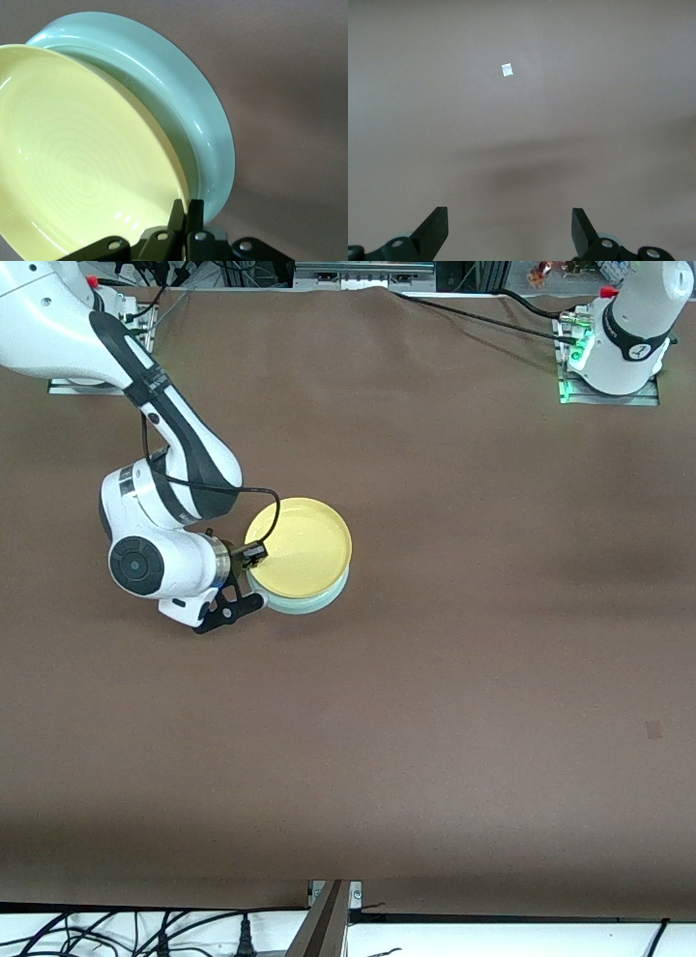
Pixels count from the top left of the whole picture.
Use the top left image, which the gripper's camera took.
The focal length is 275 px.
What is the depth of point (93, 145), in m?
0.17
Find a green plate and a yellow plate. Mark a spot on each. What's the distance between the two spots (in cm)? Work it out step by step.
Green plate: at (187, 102), depth ≈ 15.1 cm
Yellow plate: at (66, 159), depth ≈ 18.0 cm
Offset across the image ≈ 9.0 cm
Depth offset = 18.0 - 15.1 = 2.9 cm
Total distance = √(offset across the image² + depth offset²) = √(9.0² + 2.9²) = 9.5 cm
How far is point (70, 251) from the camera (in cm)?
20.2
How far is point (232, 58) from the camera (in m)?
0.15
